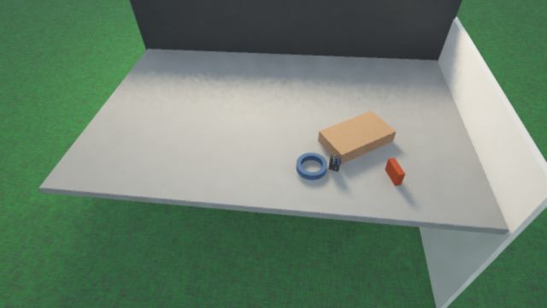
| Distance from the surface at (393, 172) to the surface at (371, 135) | 17 centimetres |
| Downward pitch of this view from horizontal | 46 degrees |
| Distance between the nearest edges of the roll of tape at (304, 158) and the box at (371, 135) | 4 centimetres |
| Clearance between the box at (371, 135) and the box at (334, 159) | 2 centimetres |
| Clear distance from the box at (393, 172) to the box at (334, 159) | 15 centimetres |
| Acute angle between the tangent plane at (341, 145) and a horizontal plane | 0 degrees |
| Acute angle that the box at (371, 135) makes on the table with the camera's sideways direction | 28 degrees |
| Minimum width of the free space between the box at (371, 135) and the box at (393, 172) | 9 centimetres |
